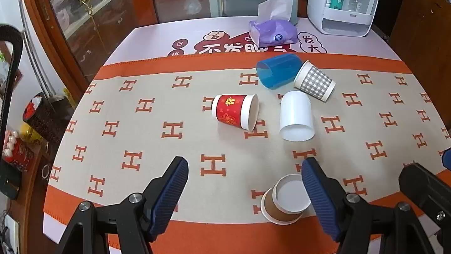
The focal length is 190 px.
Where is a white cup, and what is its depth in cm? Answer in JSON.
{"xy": [296, 116], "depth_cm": 34.9}
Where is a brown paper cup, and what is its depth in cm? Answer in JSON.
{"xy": [283, 207], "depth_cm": 22.3}
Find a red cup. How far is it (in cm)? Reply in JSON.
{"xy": [235, 111], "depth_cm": 35.9}
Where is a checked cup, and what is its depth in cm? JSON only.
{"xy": [314, 81], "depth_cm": 41.6}
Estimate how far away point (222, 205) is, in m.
0.298
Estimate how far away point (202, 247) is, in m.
0.247
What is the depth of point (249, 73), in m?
0.513
